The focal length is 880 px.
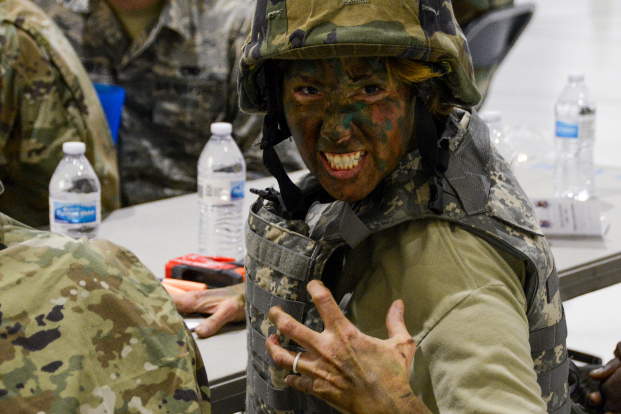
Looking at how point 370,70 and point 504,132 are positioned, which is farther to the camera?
point 504,132

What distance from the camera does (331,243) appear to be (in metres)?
1.41

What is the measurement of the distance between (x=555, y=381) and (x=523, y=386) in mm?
291

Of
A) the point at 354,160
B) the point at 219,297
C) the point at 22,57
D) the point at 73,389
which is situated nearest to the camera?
the point at 73,389

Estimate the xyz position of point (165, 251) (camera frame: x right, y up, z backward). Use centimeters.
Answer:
(-39, -12, -238)

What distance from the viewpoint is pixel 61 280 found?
4.03ft

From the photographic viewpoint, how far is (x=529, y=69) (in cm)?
947

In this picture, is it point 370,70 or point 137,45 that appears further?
point 137,45

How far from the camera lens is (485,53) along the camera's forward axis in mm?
3935

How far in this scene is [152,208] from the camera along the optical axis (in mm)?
2765

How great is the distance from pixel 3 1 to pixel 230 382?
158cm

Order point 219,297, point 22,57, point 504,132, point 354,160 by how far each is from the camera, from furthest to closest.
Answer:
point 504,132, point 22,57, point 219,297, point 354,160

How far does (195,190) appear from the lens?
363cm

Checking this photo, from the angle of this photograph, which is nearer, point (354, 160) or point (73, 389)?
point (73, 389)

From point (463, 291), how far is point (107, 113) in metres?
2.01

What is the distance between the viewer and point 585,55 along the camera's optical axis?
394 inches

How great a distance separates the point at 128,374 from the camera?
1247 millimetres

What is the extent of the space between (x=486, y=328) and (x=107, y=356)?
53cm

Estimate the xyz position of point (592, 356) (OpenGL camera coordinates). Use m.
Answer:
(0.77, -0.41, -2.39)

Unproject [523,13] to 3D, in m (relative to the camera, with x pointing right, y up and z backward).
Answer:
(0.98, 0.89, -4.06)

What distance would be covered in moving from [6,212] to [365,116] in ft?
5.80

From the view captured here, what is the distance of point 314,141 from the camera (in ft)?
4.69

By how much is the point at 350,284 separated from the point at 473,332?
0.91ft
